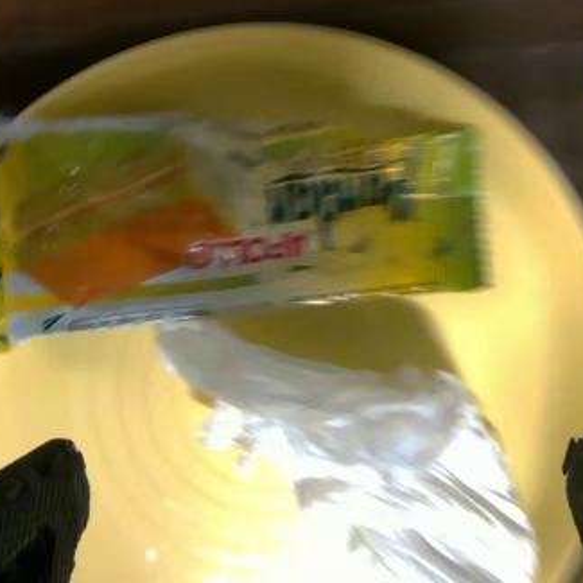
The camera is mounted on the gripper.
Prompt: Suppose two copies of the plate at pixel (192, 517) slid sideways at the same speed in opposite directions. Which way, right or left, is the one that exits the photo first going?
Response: Left.

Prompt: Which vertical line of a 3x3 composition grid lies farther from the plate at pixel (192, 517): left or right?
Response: Right.

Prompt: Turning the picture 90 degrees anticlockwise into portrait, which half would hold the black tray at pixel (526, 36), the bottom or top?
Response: Top.

